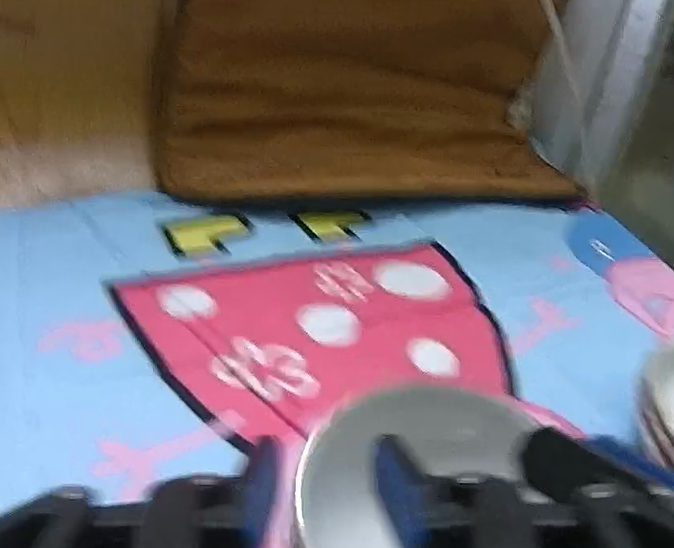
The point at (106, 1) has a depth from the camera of 0.367 m.
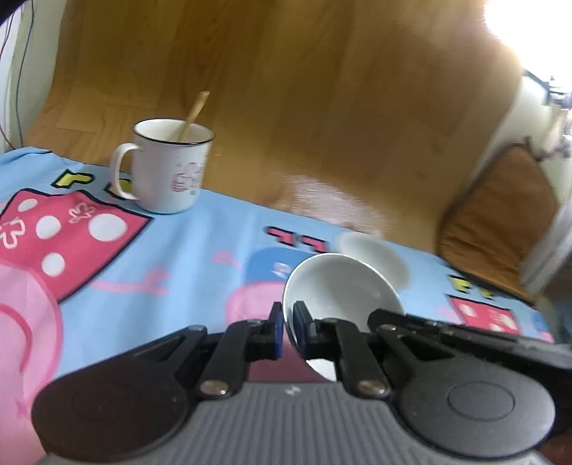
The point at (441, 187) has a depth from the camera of 0.422 m.
